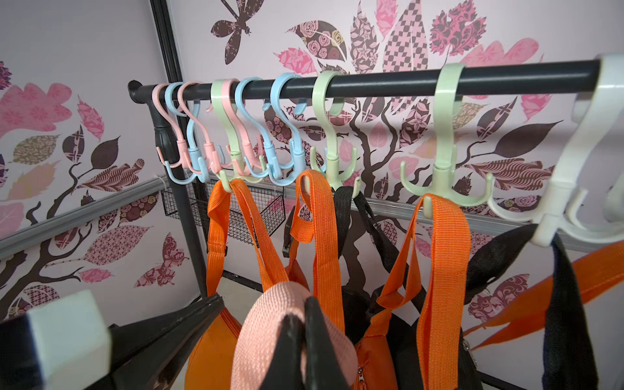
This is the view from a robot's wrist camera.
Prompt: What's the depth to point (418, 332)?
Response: 21.7 cm.

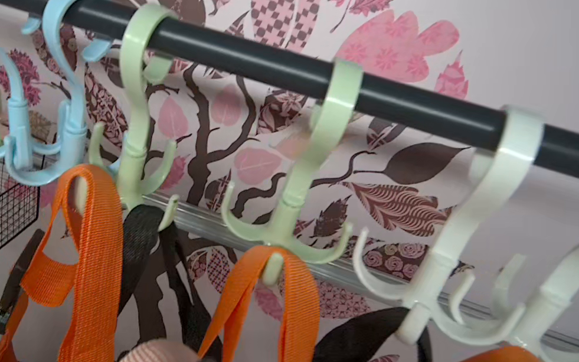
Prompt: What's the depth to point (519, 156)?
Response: 19.9 cm.

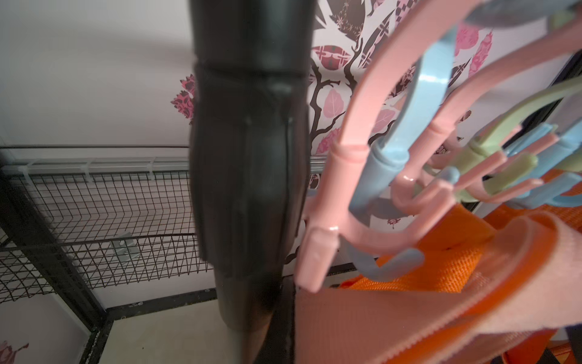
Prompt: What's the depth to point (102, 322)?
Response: 51.2 cm.

